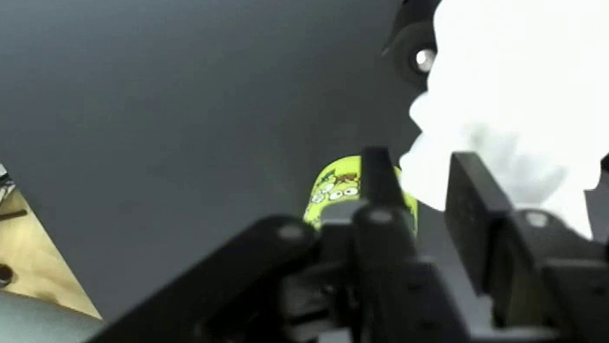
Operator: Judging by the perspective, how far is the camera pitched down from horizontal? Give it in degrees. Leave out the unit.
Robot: 55
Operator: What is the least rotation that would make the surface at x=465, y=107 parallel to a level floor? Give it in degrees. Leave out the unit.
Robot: 19
